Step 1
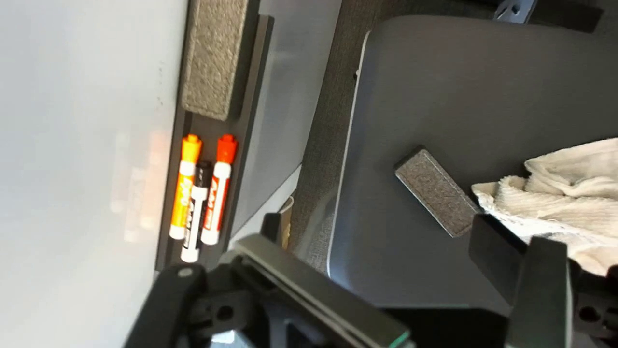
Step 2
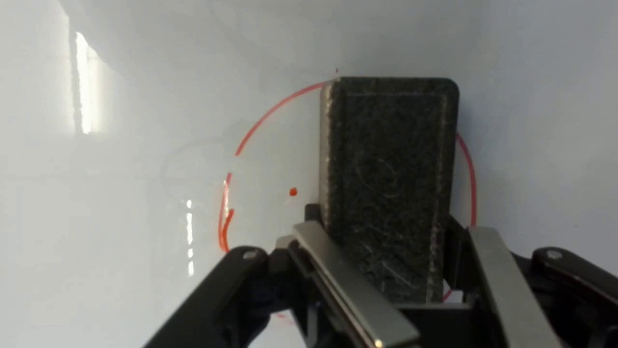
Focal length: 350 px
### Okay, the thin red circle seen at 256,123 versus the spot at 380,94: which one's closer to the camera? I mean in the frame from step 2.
The spot at 380,94

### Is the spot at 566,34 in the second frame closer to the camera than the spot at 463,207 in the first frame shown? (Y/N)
Y

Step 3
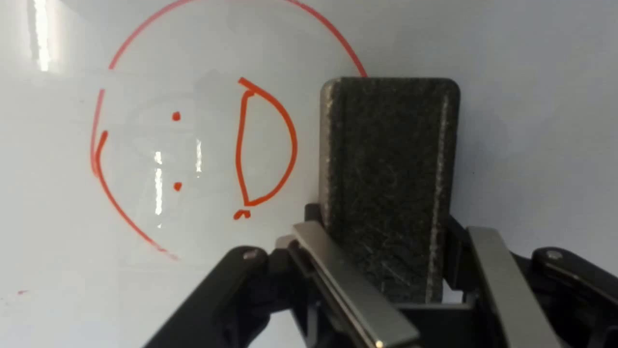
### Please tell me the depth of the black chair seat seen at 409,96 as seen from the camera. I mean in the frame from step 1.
About 471 millimetres

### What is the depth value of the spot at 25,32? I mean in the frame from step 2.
About 153 millimetres

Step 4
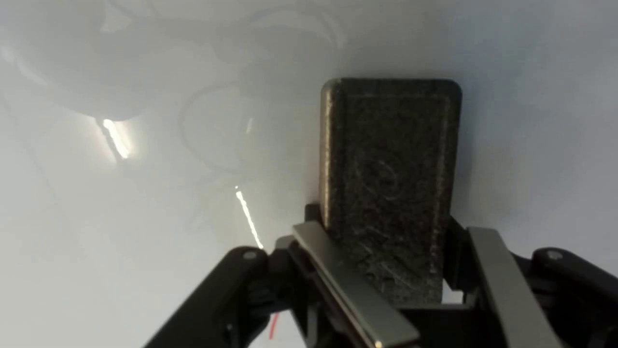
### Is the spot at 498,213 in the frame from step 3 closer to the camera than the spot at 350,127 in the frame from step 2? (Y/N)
N

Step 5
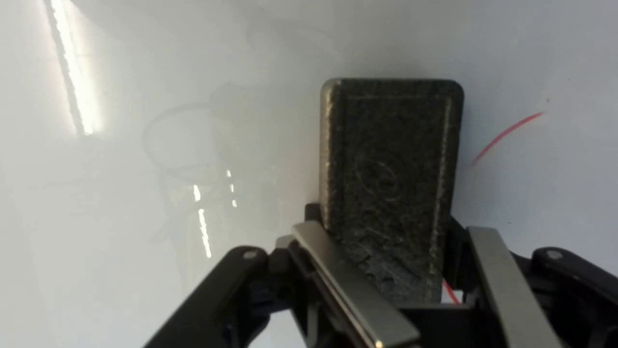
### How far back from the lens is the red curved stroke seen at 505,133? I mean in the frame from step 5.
About 163 millimetres

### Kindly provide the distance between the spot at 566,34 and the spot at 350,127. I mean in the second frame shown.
About 119 millimetres

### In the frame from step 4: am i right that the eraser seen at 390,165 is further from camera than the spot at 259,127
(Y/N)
N

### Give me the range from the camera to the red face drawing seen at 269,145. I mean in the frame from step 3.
About 157 millimetres

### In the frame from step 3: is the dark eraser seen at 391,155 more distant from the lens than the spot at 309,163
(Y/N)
N

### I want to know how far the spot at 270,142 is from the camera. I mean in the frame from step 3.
About 157 millimetres

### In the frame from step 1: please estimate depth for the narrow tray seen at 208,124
About 364 millimetres

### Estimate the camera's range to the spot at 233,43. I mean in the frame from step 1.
About 320 millimetres

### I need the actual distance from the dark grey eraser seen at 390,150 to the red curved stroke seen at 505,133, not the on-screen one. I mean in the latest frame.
About 70 millimetres

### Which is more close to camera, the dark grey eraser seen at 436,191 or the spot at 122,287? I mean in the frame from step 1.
The spot at 122,287

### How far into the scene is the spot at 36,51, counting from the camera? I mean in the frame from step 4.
About 142 millimetres

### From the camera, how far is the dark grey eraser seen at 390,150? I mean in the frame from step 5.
About 129 millimetres

